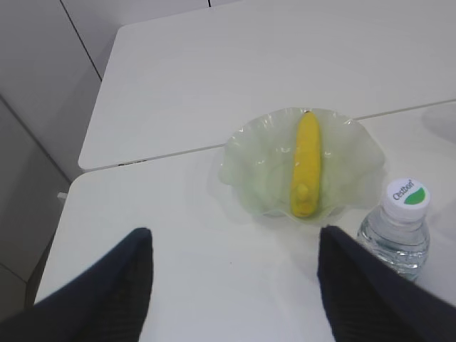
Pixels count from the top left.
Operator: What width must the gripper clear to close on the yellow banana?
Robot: 1.4 in
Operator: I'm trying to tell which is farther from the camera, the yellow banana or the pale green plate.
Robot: The pale green plate
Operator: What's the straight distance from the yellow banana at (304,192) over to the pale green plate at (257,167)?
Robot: 6.0 in
